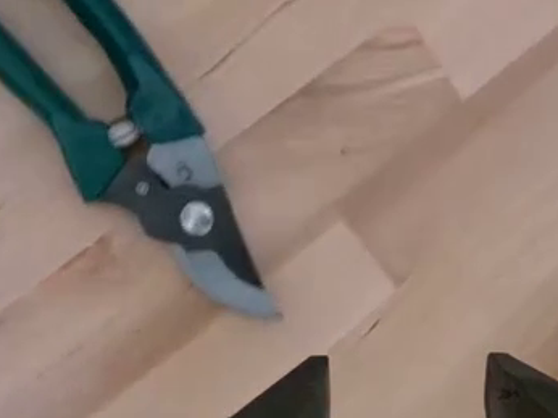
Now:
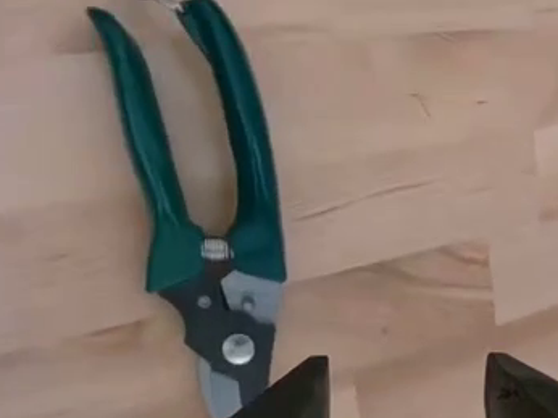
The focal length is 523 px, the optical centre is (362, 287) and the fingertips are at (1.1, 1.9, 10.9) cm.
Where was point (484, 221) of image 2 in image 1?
[392, 0]
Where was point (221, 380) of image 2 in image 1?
[200, 256]
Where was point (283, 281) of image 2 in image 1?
[203, 135]
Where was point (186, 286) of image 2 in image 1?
[118, 181]
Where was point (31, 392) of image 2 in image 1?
[38, 339]
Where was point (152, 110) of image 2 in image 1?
[0, 33]
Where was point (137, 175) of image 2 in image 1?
[21, 99]
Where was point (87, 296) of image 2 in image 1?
[42, 232]
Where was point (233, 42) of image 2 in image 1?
out of view
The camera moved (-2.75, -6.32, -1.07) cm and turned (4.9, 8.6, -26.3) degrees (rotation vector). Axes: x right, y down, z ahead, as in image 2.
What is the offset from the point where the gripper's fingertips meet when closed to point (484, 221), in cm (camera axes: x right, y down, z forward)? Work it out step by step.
Same point in image 1: (392, 0)
Lens distortion: small
Without the rotation = (392, 0) rotated by (-4.9, -8.6, 26.3) degrees = (424, 81)
Disparity in y = 81 - 221 = -140 px
Pixels from centre = 81 - 287 = -206 px
Depth = (focal length * move down - pixels from centre * move ahead) / disparity = (523 * (-6.32) - (-206) * (-1.07)) / (-140) = (-3305.36 - 220.42) / (-140) = -3525.78 / (-140) = 25.2 cm
Right of the camera = (x - centre x) * depth / focal length = (484 - 362) * 25.2 / 523 = 5.9 cm
Down from the camera = (y - centre y) * depth / focal length = (221 - 287) * 25.2 / 523 = -3.2 cm
Offset = (right, down, depth) - fingertips = (5.9, -3.2, 25.2) - (1.1, 1.9, 10.9) = (4.8, -5.1, 14.3) cm
Is that point where the fingertips would close? no
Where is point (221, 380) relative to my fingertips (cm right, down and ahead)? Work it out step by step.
Same point in image 1: (200, 256)
Lens distortion: small
Without the rotation = (200, 256) rotated by (-4.9, -8.6, 26.3) degrees = (136, 209)
Disparity in y = 209 - 380 = -171 px
Pixels from centre = 209 - 287 = -78 px
Depth = (focal length * move down - pixels from centre * move ahead) / disparity = (523 * (-6.32) - (-78) * (-1.07)) / (-171) = (-3305.36 - 83.46) / (-171) = -3388.82 / (-171) = 19.8 cm
Right of the camera = (x - centre x) * depth / focal length = (221 - 362) * 19.8 / 523 = -5.3 cm
Down from the camera = (y - centre y) * depth / focal length = (380 - 287) * 19.8 / 523 = 3.5 cm
Offset = (right, down, depth) - fingertips = (-5.3, 3.5, 19.8) - (1.1, 1.9, 10.9) = (-6.4, 1.6, 8.9) cm
Is that point where the fingertips would close? no
